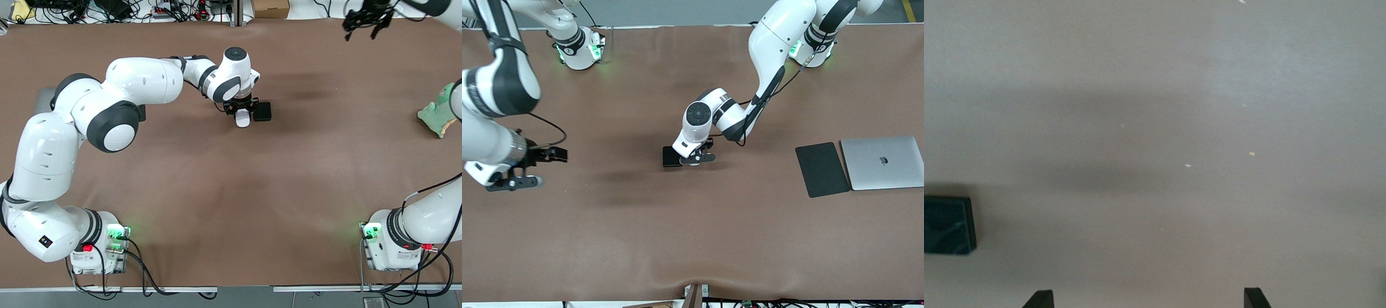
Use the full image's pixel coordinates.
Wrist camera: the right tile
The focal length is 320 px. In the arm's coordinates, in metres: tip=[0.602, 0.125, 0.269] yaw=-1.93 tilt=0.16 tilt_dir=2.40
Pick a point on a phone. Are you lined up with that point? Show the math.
Phone: pixel (943, 224)
Spot straight below the gripper: (1173, 169)
Offset right in the picture: about -0.314 m
Offset up in the picture: about -0.073 m
Picture right, in the arm's axes = (cos(yaw), sin(yaw)) = (cos(-1.93), sin(-1.93)) = (-0.352, -0.936)
Picture up, in the arm's axes = (-sin(yaw), cos(yaw)) = (0.936, -0.352)
Move = offset right * picture right + offset up * picture up = -0.314 * (-0.352, -0.936) + (-0.073) * (0.936, -0.352) = (0.042, 0.320) m
New position = tip + move = (0.602, 0.125) + (0.042, 0.320) = (0.644, 0.445) m
Distance to move = sqrt(0.042^2 + 0.320^2) = 0.323 m
Lined up (within 0.02 m)? 0.323 >= 0.02, so no
